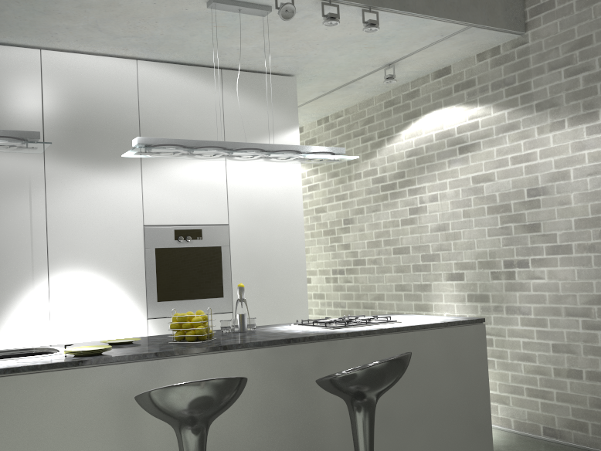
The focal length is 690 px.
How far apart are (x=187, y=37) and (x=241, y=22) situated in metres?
0.46

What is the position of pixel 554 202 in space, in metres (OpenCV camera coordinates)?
(1.81, -0.16, 4.97)

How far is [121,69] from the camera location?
16.8 ft

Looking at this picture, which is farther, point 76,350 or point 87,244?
point 87,244

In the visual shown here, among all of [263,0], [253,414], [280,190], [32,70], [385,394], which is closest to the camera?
[253,414]

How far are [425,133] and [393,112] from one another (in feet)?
1.67

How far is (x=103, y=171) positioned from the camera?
196 inches

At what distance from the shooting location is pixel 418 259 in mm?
6234

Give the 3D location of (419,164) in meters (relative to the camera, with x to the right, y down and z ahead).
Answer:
(1.06, -0.55, 6.21)

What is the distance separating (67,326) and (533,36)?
3.96 metres

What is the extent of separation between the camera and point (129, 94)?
5.13m

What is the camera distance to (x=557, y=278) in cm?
494

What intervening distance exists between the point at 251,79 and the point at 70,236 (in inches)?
77.5

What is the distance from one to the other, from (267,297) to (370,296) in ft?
5.28

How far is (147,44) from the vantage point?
4917 millimetres

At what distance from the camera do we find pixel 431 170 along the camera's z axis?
6.08 m

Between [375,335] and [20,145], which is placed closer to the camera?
[20,145]

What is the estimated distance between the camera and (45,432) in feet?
9.36

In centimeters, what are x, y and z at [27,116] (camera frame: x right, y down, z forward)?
(-191, -76, 474)

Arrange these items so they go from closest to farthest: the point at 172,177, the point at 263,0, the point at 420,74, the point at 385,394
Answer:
the point at 385,394, the point at 263,0, the point at 172,177, the point at 420,74

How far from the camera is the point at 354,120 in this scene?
7.07 metres

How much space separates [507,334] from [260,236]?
2083 mm

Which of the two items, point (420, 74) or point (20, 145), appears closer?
point (20, 145)
